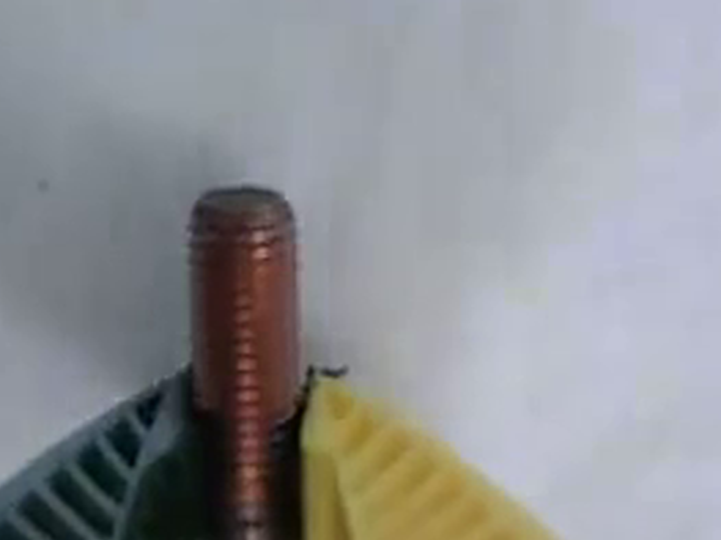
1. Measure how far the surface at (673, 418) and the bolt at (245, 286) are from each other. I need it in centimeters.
Around 5.0 cm.
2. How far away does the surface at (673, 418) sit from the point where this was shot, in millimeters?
Around 133 mm.
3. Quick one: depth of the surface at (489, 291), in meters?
Around 0.126 m.
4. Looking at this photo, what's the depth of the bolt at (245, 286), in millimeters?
Around 111 mm.
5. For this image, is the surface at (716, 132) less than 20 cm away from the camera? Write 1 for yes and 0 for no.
1
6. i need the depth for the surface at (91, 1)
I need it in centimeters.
Around 11.2 cm.
